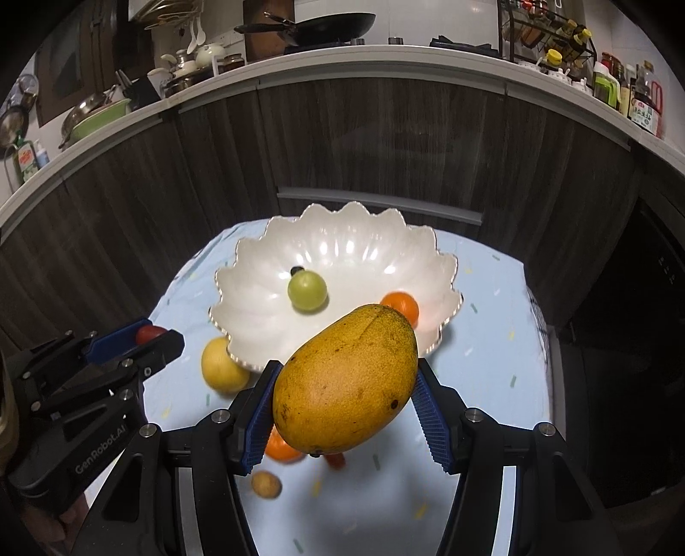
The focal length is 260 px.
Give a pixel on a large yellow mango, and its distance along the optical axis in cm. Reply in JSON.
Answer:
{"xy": [346, 380], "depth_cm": 8.9}

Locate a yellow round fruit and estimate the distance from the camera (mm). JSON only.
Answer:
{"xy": [223, 364], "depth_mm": 235}

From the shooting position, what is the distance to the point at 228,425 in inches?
2.78

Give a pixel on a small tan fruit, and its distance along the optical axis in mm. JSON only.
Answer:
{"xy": [266, 483], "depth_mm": 178}

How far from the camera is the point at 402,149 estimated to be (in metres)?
0.532

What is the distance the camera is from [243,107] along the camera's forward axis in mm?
543

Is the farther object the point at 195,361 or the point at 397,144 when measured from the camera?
the point at 397,144

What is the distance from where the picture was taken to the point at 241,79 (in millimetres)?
462

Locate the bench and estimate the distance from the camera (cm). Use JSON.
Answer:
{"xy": [483, 342], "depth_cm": 28.2}

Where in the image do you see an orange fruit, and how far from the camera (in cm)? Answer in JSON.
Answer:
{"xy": [281, 448], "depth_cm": 19.4}

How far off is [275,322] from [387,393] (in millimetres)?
251

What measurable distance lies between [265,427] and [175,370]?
270mm

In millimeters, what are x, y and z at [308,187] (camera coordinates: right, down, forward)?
(-107, -302, 692)

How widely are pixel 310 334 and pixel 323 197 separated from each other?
500 mm

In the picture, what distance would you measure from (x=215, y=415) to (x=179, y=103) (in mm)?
949

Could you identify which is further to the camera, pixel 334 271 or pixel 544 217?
pixel 544 217

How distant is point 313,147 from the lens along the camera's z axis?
595 millimetres

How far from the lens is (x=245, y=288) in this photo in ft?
1.066

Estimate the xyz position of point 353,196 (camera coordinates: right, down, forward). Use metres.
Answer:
(0.019, -0.261, 0.664)

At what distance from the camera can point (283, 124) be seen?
56.4cm

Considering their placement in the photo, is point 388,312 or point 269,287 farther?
point 269,287

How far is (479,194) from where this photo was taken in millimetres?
542
